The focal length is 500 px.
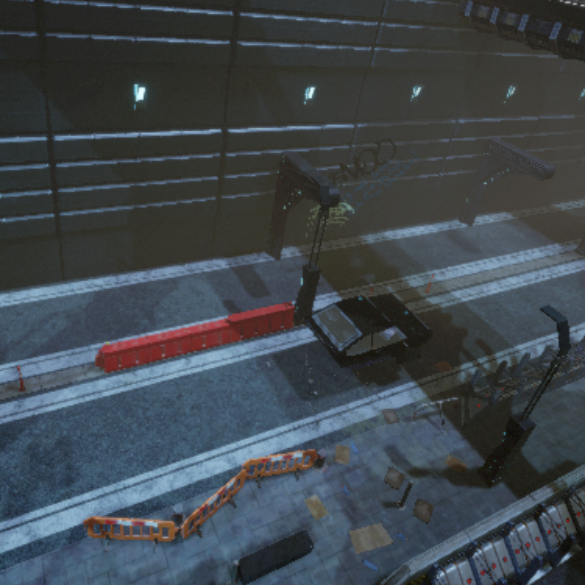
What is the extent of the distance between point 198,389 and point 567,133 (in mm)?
25226

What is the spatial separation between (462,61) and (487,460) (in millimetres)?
16184

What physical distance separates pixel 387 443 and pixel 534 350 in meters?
8.34

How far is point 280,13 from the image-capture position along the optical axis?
1621 centimetres

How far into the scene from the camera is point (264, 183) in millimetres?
20191

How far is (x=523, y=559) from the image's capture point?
526 inches

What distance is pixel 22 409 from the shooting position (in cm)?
1443

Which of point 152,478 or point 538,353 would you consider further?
point 538,353

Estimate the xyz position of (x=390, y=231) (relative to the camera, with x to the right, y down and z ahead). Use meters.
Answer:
(5.07, -3.30, 25.99)

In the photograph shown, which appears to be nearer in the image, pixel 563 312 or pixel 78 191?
pixel 78 191

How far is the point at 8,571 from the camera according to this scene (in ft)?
37.5

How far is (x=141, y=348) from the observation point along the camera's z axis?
16060 millimetres

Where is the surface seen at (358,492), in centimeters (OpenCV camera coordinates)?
(173, 525, 1437)

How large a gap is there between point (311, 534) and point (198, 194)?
474 inches

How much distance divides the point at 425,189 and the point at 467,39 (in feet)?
24.5

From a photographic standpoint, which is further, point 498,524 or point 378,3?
point 378,3

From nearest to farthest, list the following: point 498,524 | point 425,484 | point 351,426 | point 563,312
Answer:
1. point 498,524
2. point 425,484
3. point 351,426
4. point 563,312

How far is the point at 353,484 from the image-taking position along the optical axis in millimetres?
14525

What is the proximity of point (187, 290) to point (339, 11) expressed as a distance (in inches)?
469

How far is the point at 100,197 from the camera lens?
675 inches

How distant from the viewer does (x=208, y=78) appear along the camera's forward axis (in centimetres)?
1648

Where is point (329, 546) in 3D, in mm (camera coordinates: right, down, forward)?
(873, 6060, 13130)

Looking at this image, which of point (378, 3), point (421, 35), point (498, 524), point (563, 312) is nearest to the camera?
point (498, 524)
